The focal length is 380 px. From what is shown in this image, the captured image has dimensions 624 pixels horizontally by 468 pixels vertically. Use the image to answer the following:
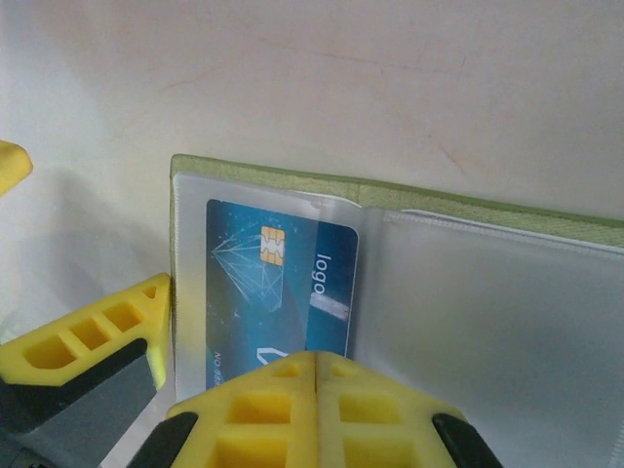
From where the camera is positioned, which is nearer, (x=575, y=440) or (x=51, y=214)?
(x=575, y=440)

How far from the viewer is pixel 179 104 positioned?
5.80 inches

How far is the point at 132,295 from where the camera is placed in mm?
132

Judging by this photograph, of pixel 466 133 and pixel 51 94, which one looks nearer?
pixel 466 133

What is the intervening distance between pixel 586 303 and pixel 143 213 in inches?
6.51

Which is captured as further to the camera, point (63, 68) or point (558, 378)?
point (63, 68)

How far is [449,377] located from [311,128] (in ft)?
0.269

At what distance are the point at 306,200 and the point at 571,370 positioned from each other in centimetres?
8.2

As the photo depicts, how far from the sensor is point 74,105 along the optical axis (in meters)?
0.192

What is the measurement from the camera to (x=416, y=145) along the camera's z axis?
99mm

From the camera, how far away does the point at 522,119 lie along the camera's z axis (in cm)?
8.5

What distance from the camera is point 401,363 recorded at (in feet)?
0.370

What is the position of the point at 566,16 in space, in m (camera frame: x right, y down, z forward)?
(0.052, -0.045, 0.078)

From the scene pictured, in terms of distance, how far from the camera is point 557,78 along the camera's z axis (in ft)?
0.263

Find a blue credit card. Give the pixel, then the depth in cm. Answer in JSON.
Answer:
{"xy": [274, 283], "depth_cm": 13.5}

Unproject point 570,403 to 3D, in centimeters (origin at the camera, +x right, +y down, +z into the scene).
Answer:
(6.1, 4.0, 8.9)

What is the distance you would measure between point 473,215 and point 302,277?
2.25 inches

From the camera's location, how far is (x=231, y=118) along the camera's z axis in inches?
5.26
